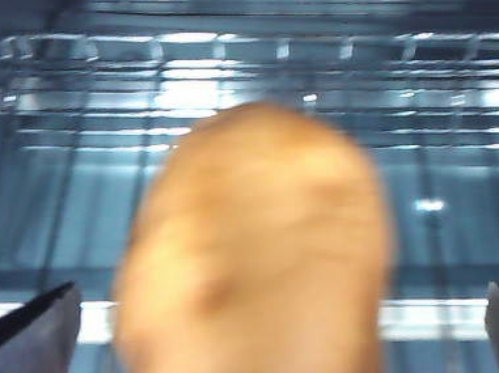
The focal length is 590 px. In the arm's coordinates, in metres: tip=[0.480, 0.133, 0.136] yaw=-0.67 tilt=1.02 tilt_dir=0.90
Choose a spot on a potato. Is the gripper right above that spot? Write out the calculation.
Potato: at (259, 291)
Spot straight below the gripper: (294, 302)
Offset right in the image ≈ -0.008 m
Offset up in the image ≈ 0.002 m
Image right, in the arm's axes = (cos(yaw), sin(yaw)) = (cos(-0.67), sin(-0.67)) = (0.784, -0.621)
Image up, in the arm's axes = (-sin(yaw), cos(yaw)) = (0.621, 0.784)
Move = offset right × image right + offset up × image up = -0.008 × (0.784, -0.621) + 0.002 × (0.621, 0.784) = (-0.005, 0.007) m
Goal = tip + move = (0.480, 0.133) + (-0.005, 0.007) = (0.475, 0.140) m
Distance to move = √((-0.005)² + 0.007²) = 0.009 m
Lined up (within 0.02 m)? 0.009 < 0.02, so yes
